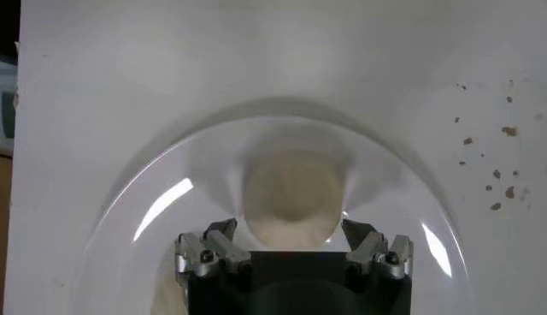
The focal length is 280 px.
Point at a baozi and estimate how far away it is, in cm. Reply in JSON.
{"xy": [291, 193], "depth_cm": 23.2}
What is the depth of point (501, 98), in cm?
26.0
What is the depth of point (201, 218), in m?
0.24
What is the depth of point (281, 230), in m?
0.25
